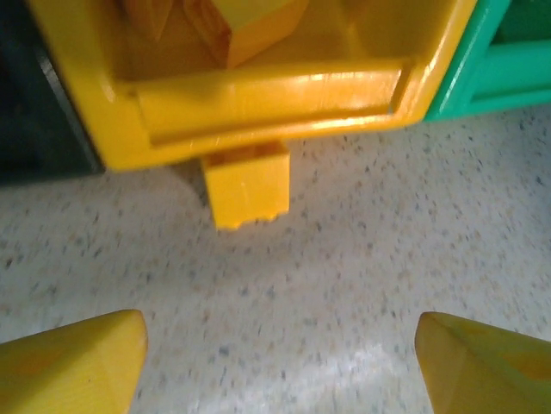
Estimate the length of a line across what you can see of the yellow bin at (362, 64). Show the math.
Real size ≈ 12.4 cm
Opposite edges: (65, 84), (438, 84)
Size in pixels = 438 - 65 = 373 px
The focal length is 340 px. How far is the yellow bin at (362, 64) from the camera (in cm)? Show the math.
Depth = focal length × real size / size in pixels = 340 × 12.4 / 373 = 11.3 cm
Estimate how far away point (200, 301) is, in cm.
14.3
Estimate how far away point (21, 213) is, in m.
0.129
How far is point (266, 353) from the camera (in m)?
0.148
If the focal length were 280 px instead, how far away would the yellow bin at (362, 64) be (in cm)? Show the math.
Depth = focal length × real size / size in pixels = 280 × 12.4 / 373 = 9.3 cm
